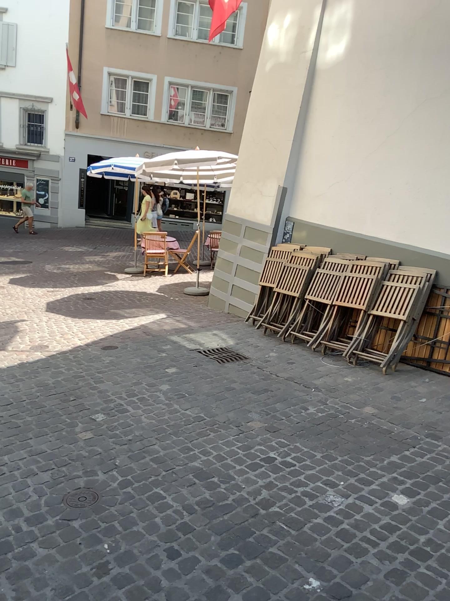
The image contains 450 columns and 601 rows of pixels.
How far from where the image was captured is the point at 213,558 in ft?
7.02

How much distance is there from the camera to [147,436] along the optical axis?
10.6 ft

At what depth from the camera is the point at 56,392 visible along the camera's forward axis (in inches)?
155

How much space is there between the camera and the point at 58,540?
7.43 ft

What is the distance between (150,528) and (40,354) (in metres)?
2.95

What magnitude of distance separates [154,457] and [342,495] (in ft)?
3.60

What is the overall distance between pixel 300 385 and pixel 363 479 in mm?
1522

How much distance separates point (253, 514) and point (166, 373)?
214 centimetres

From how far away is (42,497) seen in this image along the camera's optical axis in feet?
8.44

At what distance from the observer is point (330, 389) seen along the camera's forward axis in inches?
164

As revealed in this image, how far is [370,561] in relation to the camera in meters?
2.12

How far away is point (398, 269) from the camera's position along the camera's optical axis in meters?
4.93

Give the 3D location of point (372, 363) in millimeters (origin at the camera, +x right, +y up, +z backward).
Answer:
(1419, -629, -4832)

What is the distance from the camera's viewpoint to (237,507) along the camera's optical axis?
8.20 ft

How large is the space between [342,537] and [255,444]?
99 cm

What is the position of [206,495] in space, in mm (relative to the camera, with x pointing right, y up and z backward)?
(-103, -1021, -2598)

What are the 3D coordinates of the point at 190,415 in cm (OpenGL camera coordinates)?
(-26, -84, -358)

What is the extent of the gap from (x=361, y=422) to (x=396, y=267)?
2001 mm
